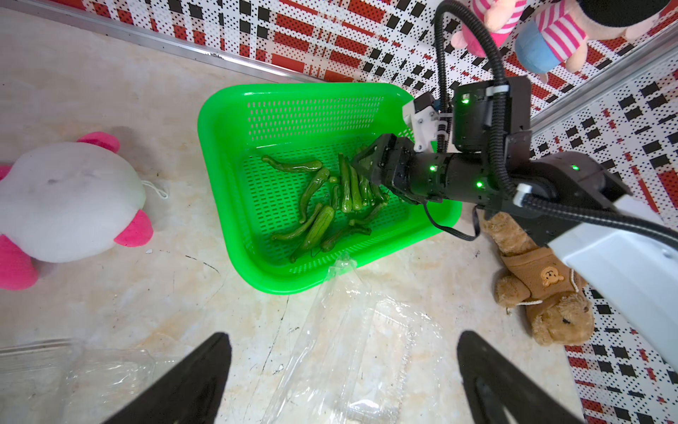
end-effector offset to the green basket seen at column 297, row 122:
left 7.6 centimetres, up 2.9 centimetres, forward 36.1 centimetres
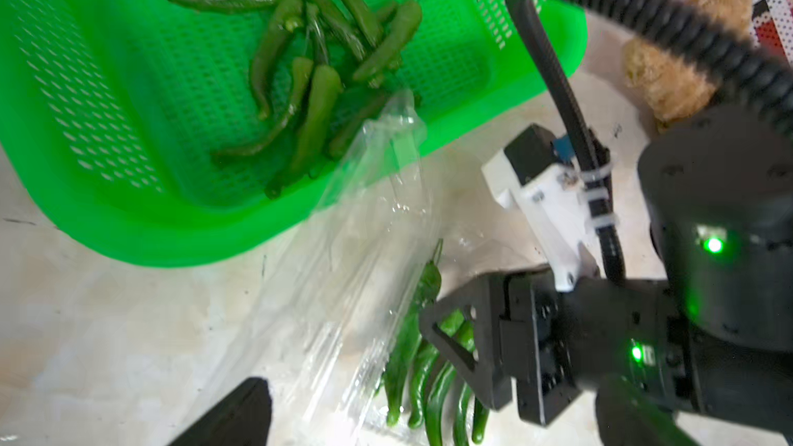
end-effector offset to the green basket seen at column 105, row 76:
left 22.0 centimetres, up 5.0 centimetres, forward 18.3 centimetres
